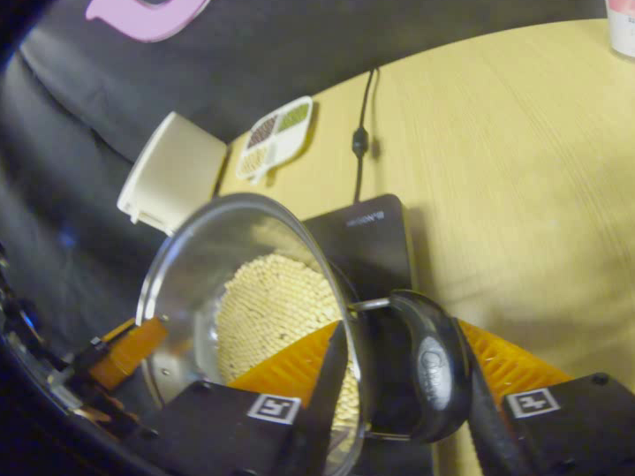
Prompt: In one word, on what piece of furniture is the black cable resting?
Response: Table

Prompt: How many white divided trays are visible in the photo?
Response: There is one white divided tray.

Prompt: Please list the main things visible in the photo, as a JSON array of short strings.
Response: ["clear bowl-shaped vessel with a black handle", "pale yellow granular contents", "black flat device", "black cable", "white divided tray", "white container", "pink object", "pink and white container", "gripper with orange fingers", "light wooden table", "dark fabric-like backdrop"]

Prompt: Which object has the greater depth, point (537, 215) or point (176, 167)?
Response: point (176, 167)

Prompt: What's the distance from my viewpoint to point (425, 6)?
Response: approximately 255 millimeters

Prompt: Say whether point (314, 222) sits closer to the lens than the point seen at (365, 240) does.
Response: no

